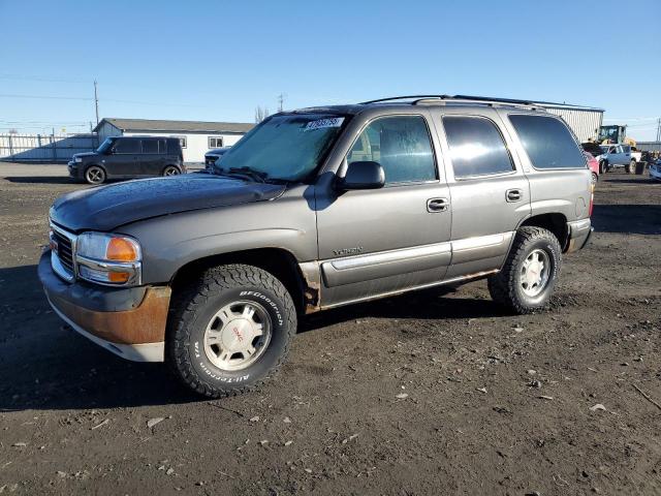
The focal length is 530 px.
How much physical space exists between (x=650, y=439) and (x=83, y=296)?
3.35 m

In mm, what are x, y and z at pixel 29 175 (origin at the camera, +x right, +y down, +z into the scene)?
(-14482, -3503, 25500)

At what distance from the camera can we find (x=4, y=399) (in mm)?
3336

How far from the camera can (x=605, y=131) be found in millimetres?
44406

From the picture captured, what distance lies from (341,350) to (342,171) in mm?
1437

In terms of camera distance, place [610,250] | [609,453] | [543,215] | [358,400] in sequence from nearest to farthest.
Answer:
1. [609,453]
2. [358,400]
3. [543,215]
4. [610,250]

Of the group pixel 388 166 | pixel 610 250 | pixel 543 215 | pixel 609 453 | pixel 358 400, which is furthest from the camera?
pixel 610 250

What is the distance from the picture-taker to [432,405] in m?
3.35

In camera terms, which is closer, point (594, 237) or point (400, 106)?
point (400, 106)

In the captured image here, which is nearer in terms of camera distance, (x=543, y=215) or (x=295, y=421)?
(x=295, y=421)

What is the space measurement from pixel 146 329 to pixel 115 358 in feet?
3.55

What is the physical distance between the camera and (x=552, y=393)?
11.6ft

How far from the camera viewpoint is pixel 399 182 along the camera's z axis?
4.07 meters

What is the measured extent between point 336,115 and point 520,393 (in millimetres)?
2421

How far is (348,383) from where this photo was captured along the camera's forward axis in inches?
144

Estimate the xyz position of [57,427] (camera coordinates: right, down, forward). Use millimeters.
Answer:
(-1573, 1032, 3053)

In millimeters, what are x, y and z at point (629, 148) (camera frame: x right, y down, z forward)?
(18895, -6298, 33500)

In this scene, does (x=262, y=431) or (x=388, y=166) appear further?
(x=388, y=166)

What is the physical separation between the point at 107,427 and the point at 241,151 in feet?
8.16

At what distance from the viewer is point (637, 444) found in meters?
2.94

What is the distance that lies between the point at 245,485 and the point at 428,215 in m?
2.42

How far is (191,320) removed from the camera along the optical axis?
319cm

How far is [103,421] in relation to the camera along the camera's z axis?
3133mm
